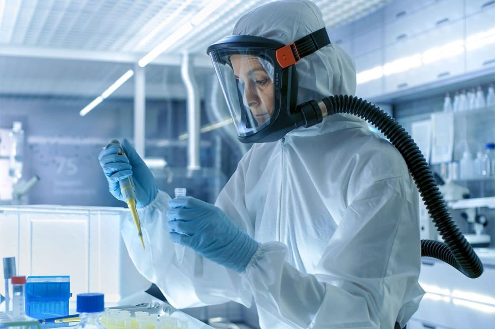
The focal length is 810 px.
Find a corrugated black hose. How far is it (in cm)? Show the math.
Location: (419, 174)
Opposite edges: (343, 95), (481, 272)
Size in pixels = sqrt((481 - 343)^2 + (272 - 95)^2) = 224 px
Physical size: about 44.9 cm
Depth = focal length * physical size / size in pixels = 810 * 44.9 / 224 = 162.4 cm
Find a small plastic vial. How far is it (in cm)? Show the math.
Location: (18, 297)
Opposite edges: (18, 276), (18, 319)
Size in pixels = 319 - 276 = 43 px
Physical size: about 7.2 cm
Depth = focal length * physical size / size in pixels = 810 * 7.2 / 43 = 135.6 cm
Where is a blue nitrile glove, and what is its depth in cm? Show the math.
Location: (209, 232)
Opposite edges: (168, 204), (250, 259)
Size in pixels = sqrt((250 - 168)^2 + (259 - 204)^2) = 99 px
Physical size: about 17.3 cm
Depth = focal length * physical size / size in pixels = 810 * 17.3 / 99 = 141.5 cm
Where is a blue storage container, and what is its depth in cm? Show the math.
Location: (47, 296)
Opposite edges: (25, 305), (69, 287)
Size in pixels = sqrt((69 - 25)^2 + (305 - 287)^2) = 48 px
Physical size: about 9.7 cm
Depth = focal length * physical size / size in pixels = 810 * 9.7 / 48 = 163.7 cm
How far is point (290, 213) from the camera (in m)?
1.721
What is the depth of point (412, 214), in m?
1.528
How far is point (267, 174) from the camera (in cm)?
182.8
